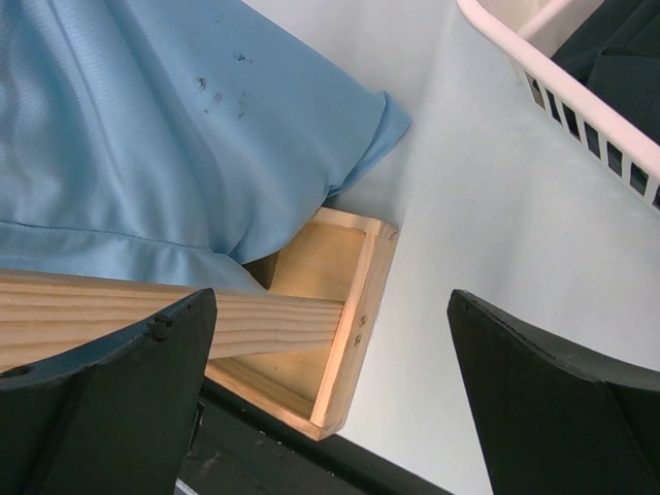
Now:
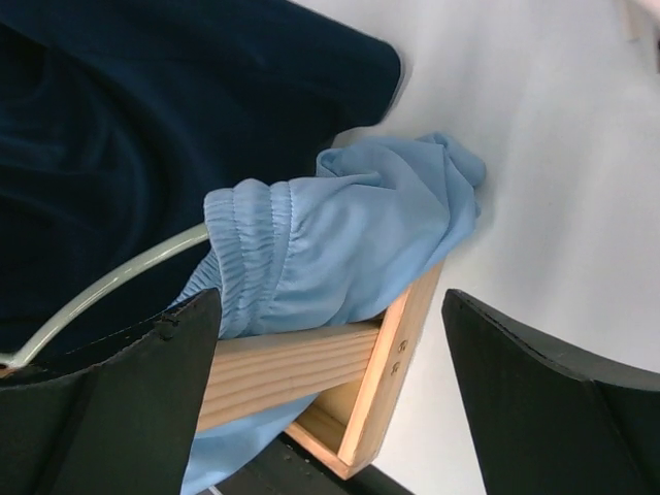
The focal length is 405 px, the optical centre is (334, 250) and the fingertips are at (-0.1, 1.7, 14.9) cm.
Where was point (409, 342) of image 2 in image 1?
[369, 318]
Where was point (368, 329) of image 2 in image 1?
[335, 303]
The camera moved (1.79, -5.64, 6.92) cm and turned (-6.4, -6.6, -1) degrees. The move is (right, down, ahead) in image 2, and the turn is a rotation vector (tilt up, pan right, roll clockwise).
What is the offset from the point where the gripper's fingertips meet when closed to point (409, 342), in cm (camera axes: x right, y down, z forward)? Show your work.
Same point in image 1: (369, 318)
Lens distortion: small
Corrected for the turn = (369, 318) rotated by (6.4, 6.6, 1) degrees = (415, 274)
Disparity in y = 274 - 342 = -68 px
Pixels from centre = 274 - 250 = 24 px
Depth = (focal length · move down - pixels from centre · move ahead) / disparity = (405 · (-5.64) - 24 · 6.92) / (-68) = (-2284.2 - 166.08) / (-68) = -2450.28 / (-68) = 36.0 cm
Right of the camera = (x - centre x) · depth / focal length = (409 - 334) · 36.0 / 405 = 6.7 cm
Down from the camera = (y - centre y) · depth / focal length = (342 - 250) · 36.0 / 405 = 8.2 cm
Offset = (right, down, depth) - fingertips = (6.7, 8.2, 36.0) - (-0.1, 1.7, 14.9) = (6.8, 6.5, 21.1) cm
Between the fingers? no
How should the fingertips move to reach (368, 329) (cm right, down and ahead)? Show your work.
Same point in image 1: (335, 303)
Lens distortion: small
Corrected for the turn = (335, 303) rotated by (6.4, 6.6, 1) degrees = (381, 258)
Disparity in y = 258 - 329 = -71 px
Pixels from centre = 258 - 250 = 8 px
Depth = (focal length · move down - pixels from centre · move ahead) / disparity = (405 · (-5.64) - 8 · 6.92) / (-71) = (-2284.2 - 55.36) / (-71) = -2339.56 / (-71) = 33.0 cm
Right of the camera = (x - centre x) · depth / focal length = (368 - 334) · 33.0 / 405 = 2.8 cm
Down from the camera = (y - centre y) · depth / focal length = (329 - 250) · 33.0 / 405 = 6.4 cm
Offset = (right, down, depth) - fingertips = (2.8, 6.4, 33.0) - (-0.1, 1.7, 14.9) = (2.9, 4.7, 18.1) cm
Between the fingers? no
